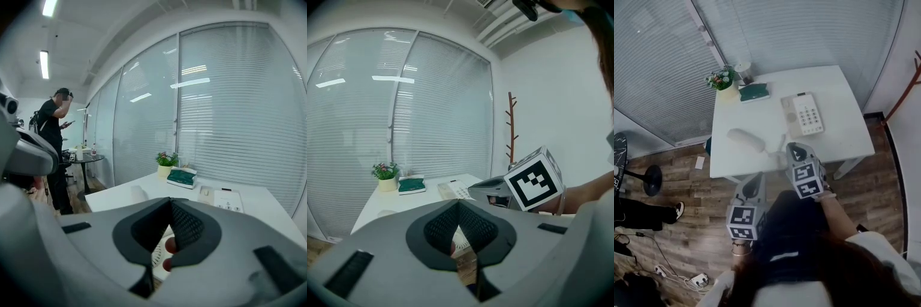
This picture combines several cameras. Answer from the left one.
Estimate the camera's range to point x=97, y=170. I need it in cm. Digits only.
218.1

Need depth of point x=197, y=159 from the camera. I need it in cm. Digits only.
61.9

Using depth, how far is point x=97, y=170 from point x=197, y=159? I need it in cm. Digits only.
239.5

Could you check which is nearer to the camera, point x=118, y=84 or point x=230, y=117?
point x=230, y=117

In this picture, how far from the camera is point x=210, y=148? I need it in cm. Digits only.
55.1

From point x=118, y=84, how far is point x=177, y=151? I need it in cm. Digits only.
151.7

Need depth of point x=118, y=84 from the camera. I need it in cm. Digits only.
129.2

